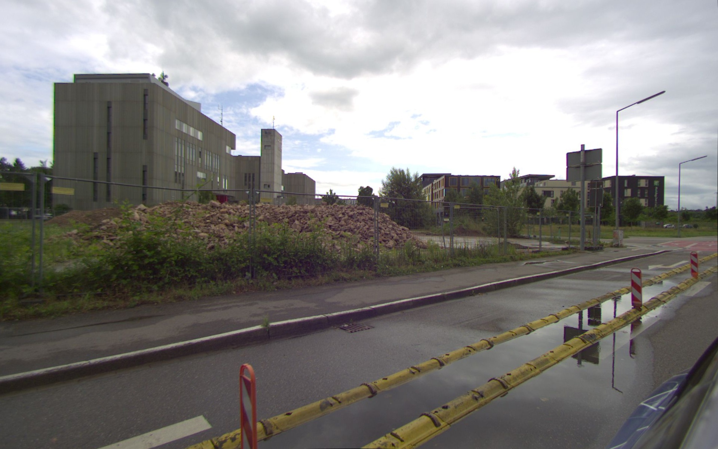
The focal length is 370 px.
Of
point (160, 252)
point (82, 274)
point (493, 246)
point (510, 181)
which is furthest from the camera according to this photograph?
point (510, 181)

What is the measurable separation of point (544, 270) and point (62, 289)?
11820mm

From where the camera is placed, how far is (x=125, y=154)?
209ft

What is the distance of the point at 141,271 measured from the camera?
6.67 metres

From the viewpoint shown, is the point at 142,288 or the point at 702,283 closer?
the point at 142,288

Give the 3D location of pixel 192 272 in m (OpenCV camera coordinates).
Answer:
(-3.17, 0.98, 7.28)

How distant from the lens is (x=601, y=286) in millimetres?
9149

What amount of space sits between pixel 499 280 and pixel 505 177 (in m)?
28.5

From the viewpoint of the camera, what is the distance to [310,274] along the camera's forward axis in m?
8.66

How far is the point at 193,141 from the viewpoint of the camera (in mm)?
78248

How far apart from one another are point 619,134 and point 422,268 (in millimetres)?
20134

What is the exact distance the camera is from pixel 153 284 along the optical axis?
6653mm

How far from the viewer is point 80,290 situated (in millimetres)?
6104

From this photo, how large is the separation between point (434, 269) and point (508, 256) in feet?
15.1

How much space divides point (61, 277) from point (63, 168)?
74.5 m

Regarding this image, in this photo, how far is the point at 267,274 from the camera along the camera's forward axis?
26.0 ft

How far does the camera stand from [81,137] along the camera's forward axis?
64.1 meters

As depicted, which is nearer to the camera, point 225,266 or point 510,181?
point 225,266

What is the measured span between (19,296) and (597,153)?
844 inches

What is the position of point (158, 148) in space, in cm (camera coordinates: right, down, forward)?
(-3434, -1217, 6525)

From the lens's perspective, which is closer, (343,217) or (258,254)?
(258,254)

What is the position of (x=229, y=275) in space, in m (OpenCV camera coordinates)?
(-2.56, 1.09, 7.64)

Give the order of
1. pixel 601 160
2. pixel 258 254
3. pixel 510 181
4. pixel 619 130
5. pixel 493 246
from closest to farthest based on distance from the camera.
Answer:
pixel 258 254, pixel 493 246, pixel 601 160, pixel 619 130, pixel 510 181
